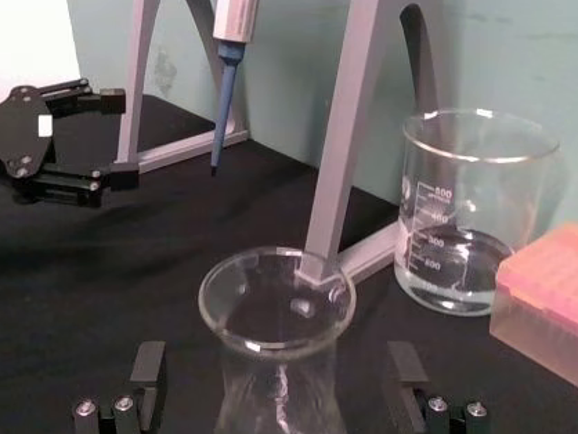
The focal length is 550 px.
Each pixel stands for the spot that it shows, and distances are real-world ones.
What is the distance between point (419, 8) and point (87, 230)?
321 millimetres

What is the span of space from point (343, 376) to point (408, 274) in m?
0.09

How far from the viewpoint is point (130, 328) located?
35.8 cm

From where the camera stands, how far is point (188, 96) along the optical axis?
74.1 cm

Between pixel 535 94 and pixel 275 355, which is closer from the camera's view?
pixel 275 355

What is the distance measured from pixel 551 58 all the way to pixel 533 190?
3.81 inches

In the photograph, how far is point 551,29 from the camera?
1.176 ft

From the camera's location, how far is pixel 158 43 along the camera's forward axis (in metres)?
0.75

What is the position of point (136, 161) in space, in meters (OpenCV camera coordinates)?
(-0.163, -0.060, 0.567)

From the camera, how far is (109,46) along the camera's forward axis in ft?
2.92

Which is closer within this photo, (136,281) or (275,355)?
(275,355)

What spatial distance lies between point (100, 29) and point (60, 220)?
0.54m

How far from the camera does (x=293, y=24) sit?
0.54 metres

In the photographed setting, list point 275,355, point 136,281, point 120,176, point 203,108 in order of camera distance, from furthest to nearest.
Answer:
point 203,108
point 136,281
point 120,176
point 275,355

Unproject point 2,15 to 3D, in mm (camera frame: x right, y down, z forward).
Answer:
(-506, -355, 905)

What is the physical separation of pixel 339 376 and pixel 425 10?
23.4 cm

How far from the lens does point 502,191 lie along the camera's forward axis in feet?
1.08

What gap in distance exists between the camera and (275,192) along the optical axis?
531 mm

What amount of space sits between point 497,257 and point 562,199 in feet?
0.27

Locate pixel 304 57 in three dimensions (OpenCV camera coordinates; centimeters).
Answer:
(1.6, -16.2, 54.4)

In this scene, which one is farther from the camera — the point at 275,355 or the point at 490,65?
the point at 490,65

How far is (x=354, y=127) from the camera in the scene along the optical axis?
13.45 inches

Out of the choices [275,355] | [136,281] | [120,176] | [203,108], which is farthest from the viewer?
[203,108]
